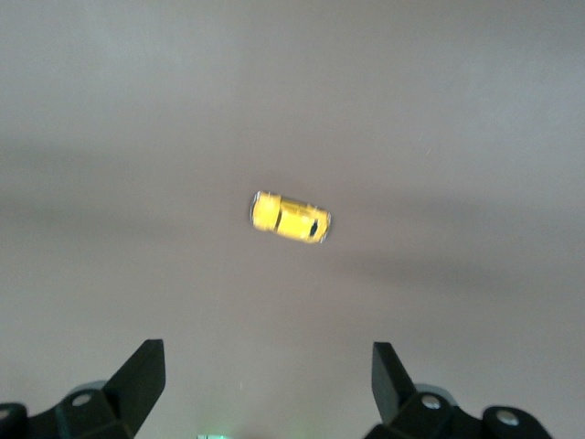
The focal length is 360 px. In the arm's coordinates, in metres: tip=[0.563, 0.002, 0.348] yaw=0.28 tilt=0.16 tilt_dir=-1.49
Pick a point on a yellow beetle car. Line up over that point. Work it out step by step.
Yellow beetle car: pixel (285, 217)
Where the gripper would land: (292, 196)
Gap right in the image: about -0.010 m
Gap up in the image: about -0.022 m
Image right, in the arm's axes = (cos(yaw), sin(yaw)) = (cos(0.28), sin(0.28)) = (0.961, 0.276)
Image up, in the arm's axes = (-sin(yaw), cos(yaw)) = (-0.276, 0.961)
Move = gap right * image right + gap up * image up = -0.010 * (0.961, 0.276) + (-0.022) * (-0.276, 0.961) = (-0.004, -0.024) m
Target = tip + move = (0.563, 0.002) + (-0.004, -0.024) = (0.559, -0.022) m
Length of the move = sqrt((-0.004)^2 + (-0.024)^2) = 0.024 m
Already lined up (within 0.02 m)? 0.024 >= 0.02, so no
